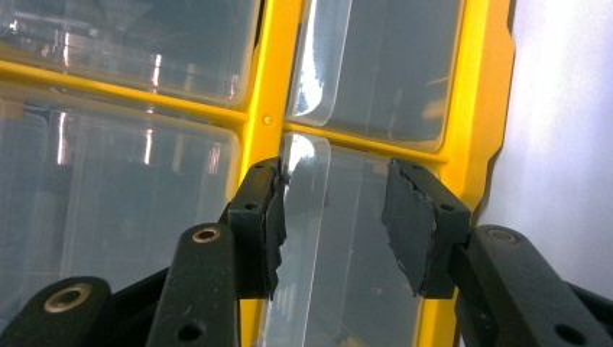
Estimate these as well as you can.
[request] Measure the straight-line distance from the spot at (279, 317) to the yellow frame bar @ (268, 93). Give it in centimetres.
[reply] 7.9 centimetres
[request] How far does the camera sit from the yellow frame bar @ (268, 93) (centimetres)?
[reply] 10.9 centimetres
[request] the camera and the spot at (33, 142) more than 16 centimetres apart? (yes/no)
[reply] no
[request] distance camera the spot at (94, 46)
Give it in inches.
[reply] 3.6 inches
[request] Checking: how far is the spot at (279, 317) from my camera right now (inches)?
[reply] 4.4 inches
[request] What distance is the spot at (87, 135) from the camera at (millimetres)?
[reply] 94 millimetres
